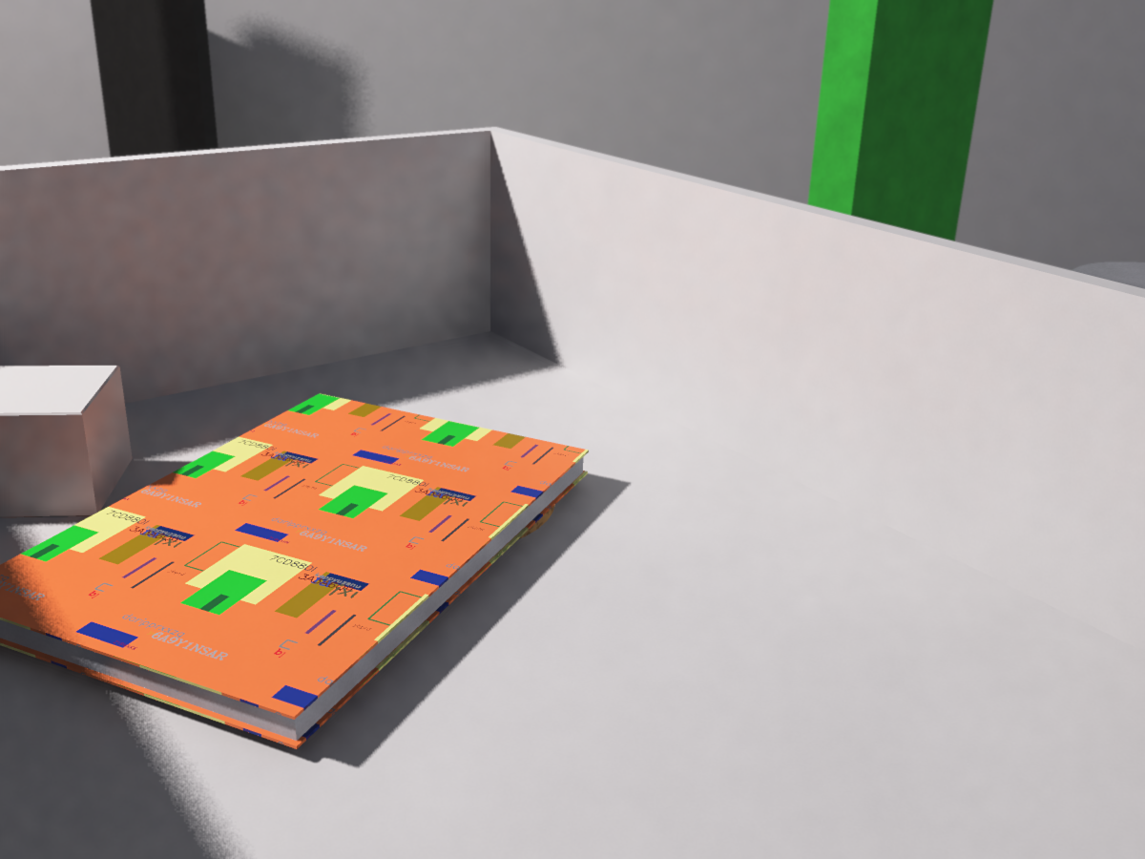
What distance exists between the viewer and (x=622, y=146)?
3.673 metres

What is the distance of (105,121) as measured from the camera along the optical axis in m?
3.359

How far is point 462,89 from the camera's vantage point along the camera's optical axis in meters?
3.512

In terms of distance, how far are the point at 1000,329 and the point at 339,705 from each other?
0.258 m

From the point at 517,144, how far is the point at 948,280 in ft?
0.917

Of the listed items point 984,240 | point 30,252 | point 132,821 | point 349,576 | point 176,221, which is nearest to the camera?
point 132,821

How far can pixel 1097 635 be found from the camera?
396 mm

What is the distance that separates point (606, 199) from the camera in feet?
1.862

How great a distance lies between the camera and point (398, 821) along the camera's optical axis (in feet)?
0.995

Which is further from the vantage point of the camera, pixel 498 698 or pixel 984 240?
pixel 984 240

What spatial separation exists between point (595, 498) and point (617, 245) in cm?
14.8

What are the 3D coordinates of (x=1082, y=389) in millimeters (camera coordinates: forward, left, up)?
(385, -171, 13)

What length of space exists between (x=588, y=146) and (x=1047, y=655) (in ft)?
11.200

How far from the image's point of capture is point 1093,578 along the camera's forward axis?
396mm

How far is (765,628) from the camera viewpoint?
0.394 metres

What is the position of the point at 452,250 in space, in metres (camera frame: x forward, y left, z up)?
(0.648, 0.068, 0.101)

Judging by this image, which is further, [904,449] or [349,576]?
[904,449]

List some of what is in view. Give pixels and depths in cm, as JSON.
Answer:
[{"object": "book", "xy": [282, 561], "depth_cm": 39.6}]
